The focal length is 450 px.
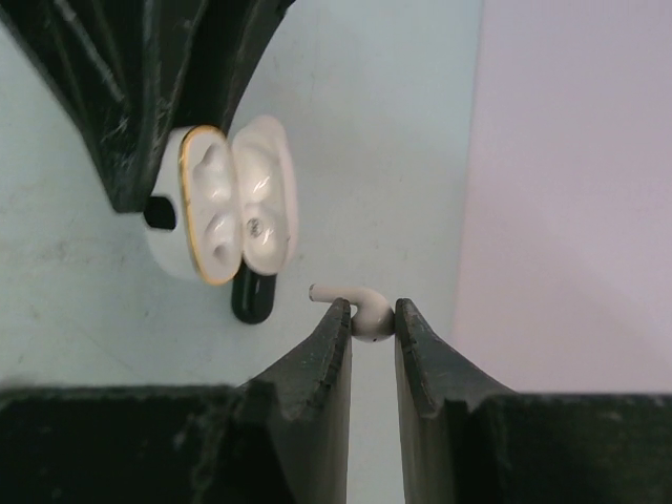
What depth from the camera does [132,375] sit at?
32.7cm

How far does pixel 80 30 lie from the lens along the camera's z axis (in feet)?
0.440

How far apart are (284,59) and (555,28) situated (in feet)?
1.665

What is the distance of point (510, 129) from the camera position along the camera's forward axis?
717 mm

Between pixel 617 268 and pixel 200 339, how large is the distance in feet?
1.820

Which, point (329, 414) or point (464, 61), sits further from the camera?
point (464, 61)

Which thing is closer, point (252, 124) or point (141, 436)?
point (141, 436)

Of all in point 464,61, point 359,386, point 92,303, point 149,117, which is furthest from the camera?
point 464,61

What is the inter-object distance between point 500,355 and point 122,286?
572 mm

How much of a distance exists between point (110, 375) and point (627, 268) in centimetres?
62.2

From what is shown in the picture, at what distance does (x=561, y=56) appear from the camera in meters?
0.675

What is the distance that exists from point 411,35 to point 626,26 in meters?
0.327

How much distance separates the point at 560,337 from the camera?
640 millimetres

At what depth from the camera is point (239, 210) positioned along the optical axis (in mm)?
161

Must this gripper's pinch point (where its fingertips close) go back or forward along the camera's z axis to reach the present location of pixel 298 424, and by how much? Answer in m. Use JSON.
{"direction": "back", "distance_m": 0.100}

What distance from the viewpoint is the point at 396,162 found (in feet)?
1.902

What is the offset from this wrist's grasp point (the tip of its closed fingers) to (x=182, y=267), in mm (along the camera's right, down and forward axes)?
(-64, -13, 10)

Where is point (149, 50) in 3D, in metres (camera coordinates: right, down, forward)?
(-0.049, -0.053, 0.124)

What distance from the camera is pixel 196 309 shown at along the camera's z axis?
14.36 inches

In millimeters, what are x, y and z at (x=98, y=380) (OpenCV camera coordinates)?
(-155, 85, 309)

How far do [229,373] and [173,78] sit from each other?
30.4 cm

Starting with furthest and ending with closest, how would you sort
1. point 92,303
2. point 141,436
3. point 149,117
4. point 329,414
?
point 92,303, point 149,117, point 329,414, point 141,436

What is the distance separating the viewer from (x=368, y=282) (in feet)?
1.796

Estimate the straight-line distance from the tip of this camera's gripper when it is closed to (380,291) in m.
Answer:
0.423

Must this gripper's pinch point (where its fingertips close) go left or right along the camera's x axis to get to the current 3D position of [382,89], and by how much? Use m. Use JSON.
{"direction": "right", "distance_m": 0.046}

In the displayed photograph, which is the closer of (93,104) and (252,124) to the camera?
(93,104)

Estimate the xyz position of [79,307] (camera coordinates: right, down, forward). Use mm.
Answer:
(-161, 35, 297)
